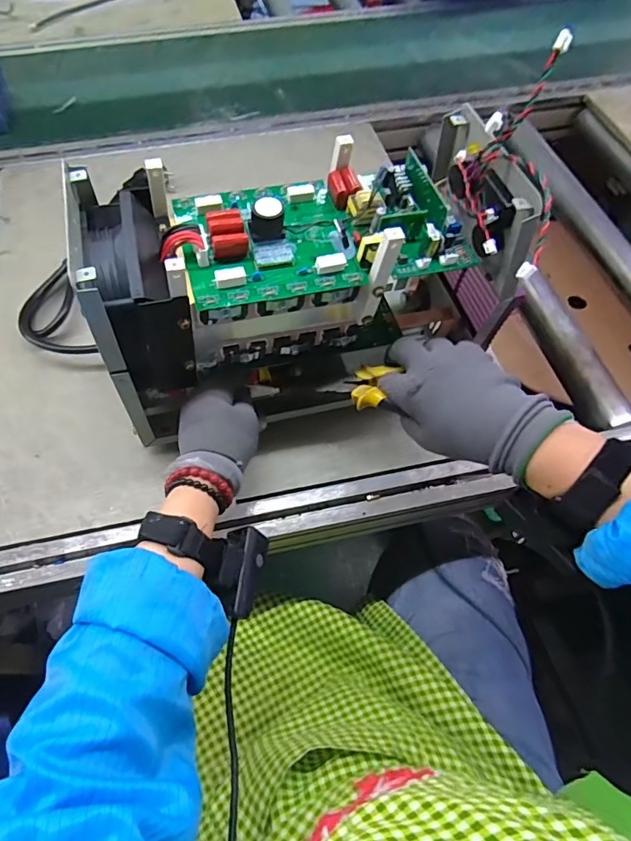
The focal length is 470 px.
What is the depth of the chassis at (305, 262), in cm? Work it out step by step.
Edge pixels: (22, 304), (495, 255)
True size ~ 44.2 cm
Size in pixels = sqrt((495 - 22)**2 + (304 - 255)**2) = 476 px
Depth = focal length * true size / size in pixels = 470 * 44.2 / 476 = 43.6 cm
